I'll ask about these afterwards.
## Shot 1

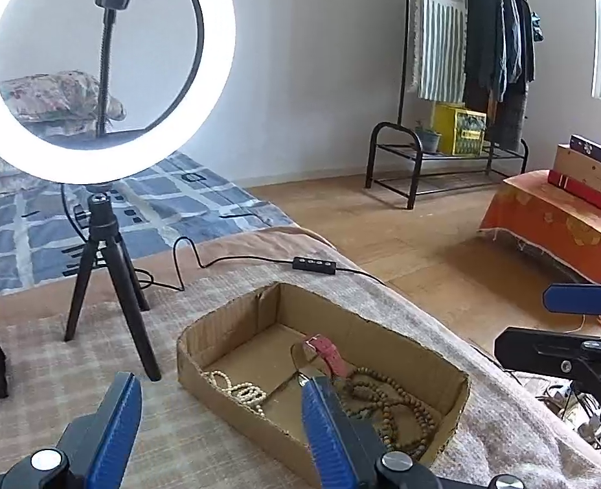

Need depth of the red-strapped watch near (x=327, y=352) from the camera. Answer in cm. around 37.8 centimeters
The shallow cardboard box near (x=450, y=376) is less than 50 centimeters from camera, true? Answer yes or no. yes
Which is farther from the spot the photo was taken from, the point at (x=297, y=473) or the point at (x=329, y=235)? the point at (x=329, y=235)
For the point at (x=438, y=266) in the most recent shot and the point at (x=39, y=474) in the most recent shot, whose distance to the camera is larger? the point at (x=438, y=266) in the most recent shot
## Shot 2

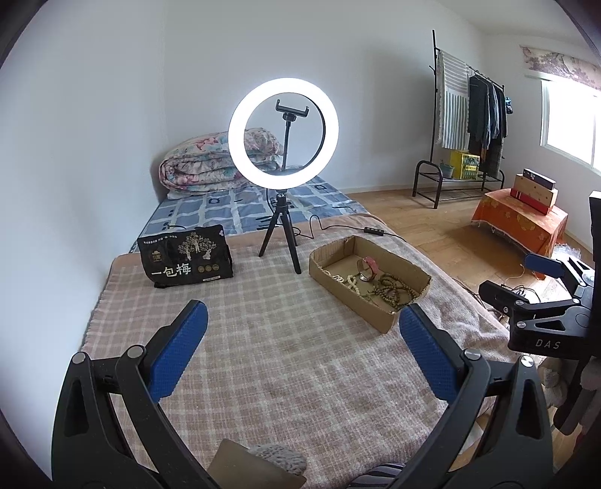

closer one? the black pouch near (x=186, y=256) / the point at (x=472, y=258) the black pouch near (x=186, y=256)
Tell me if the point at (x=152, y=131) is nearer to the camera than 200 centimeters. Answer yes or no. yes
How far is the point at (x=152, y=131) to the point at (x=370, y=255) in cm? around 132.2 centimeters
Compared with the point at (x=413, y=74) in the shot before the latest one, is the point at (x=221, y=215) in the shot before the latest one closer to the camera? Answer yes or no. yes
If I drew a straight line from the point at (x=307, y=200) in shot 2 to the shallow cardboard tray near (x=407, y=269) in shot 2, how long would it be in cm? around 68.2 centimeters
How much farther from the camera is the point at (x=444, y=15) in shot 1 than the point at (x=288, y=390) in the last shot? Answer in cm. 147.5 centimeters
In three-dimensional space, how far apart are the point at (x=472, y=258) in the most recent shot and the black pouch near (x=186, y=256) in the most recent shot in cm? around 148.3 centimeters
